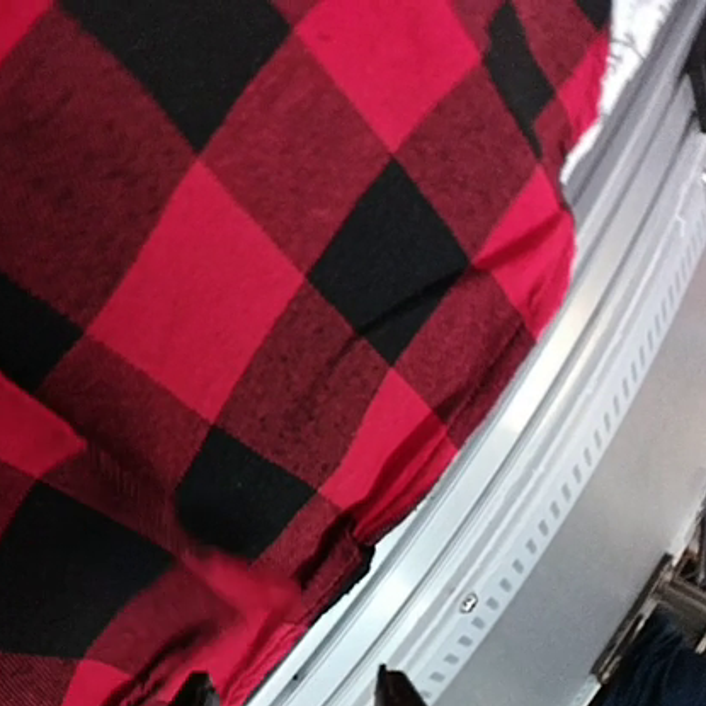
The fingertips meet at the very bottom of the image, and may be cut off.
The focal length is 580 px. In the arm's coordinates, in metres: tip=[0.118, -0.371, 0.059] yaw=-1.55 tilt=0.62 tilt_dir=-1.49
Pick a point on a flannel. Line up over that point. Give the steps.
Flannel: pixel (148, 293)
Spot straight below the gripper: (172, 550)
Gap right in the image ≈ 0.002 m
Gap up in the image ≈ 0.061 m
Image right, in the arm's axes = (cos(yaw), sin(yaw)) = (cos(-1.55), sin(-1.55)) = (0.021, -1.000)
Image up, in the arm's axes = (-sin(yaw), cos(yaw)) = (1.000, 0.021)
Move = gap right × image right + gap up × image up = 0.002 × (0.021, -1.000) + 0.061 × (1.000, 0.021) = (0.061, -0.001) m
Target = tip + move = (0.118, -0.371) + (0.061, -0.001) = (0.179, -0.372) m
Distance to move = √(0.061² + (-0.001)²) = 0.061 m
Lined up before the move (within 0.02 m)? 0.061 ≥ 0.02, so no
